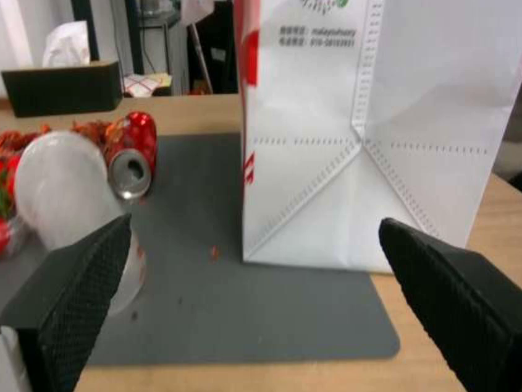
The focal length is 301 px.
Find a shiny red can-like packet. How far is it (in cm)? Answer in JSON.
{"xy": [133, 149], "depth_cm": 40.7}
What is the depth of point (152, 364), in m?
0.23
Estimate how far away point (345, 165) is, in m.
0.26
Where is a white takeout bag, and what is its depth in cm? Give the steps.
Position in the image: (375, 141)
Opposite edges: (242, 129), (505, 129)
Apparent span = 505 - 242 = 263 px
Actual span ≈ 19.7 cm
Distance from the camera = focal length * actual span / apparent span = 301 * 19.7 / 263 = 22.5 cm
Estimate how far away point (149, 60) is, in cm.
174.9
